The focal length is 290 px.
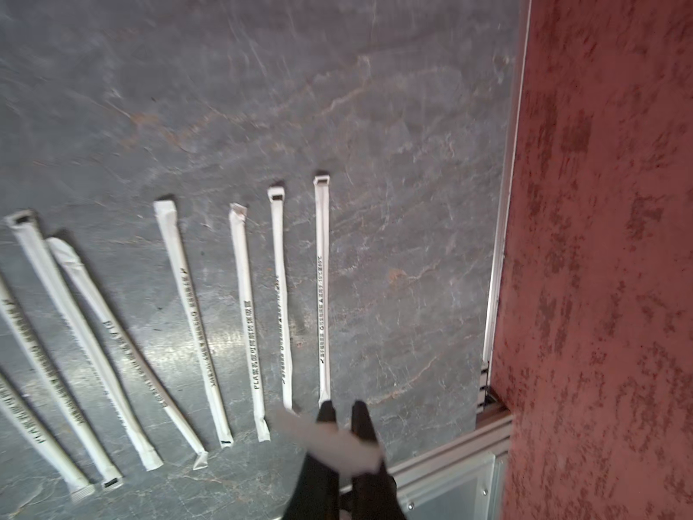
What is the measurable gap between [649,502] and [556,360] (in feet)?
0.48

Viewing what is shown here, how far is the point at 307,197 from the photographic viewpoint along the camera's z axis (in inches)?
10.52

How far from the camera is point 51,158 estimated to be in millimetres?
198

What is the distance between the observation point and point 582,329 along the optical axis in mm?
354

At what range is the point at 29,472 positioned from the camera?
245 mm

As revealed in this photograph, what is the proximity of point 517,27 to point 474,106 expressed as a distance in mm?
88

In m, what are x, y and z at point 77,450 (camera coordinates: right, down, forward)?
(-0.231, 0.152, 0.253)

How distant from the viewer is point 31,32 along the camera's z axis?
0.18 metres

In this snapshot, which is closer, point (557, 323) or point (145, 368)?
point (145, 368)

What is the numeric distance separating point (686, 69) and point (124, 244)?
481 millimetres

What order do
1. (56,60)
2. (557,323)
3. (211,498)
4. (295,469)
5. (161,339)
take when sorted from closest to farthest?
1. (56,60)
2. (161,339)
3. (211,498)
4. (295,469)
5. (557,323)

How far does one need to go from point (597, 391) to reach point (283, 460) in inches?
14.83

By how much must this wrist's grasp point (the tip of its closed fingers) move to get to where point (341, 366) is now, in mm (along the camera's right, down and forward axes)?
(-7, 63, 235)

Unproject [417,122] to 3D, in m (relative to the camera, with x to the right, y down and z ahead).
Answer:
(0.070, -0.127, 0.287)

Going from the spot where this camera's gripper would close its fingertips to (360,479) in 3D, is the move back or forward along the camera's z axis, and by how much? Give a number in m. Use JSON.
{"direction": "back", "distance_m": 0.028}

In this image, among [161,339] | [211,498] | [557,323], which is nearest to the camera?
[161,339]

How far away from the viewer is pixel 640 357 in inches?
11.93

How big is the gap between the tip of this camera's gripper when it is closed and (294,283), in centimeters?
19.7

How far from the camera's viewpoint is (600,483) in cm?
36.2

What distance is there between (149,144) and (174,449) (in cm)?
26.0

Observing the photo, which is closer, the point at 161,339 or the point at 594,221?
the point at 161,339

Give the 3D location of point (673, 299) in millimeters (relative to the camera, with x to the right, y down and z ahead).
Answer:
(306, 34, 273)

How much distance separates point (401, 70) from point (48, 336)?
35.6cm

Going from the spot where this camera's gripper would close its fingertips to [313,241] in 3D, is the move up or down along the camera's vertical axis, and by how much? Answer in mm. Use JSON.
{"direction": "up", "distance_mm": 66}

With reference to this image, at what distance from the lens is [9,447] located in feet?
0.77

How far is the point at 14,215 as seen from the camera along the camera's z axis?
198 mm

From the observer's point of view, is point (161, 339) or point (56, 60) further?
point (161, 339)
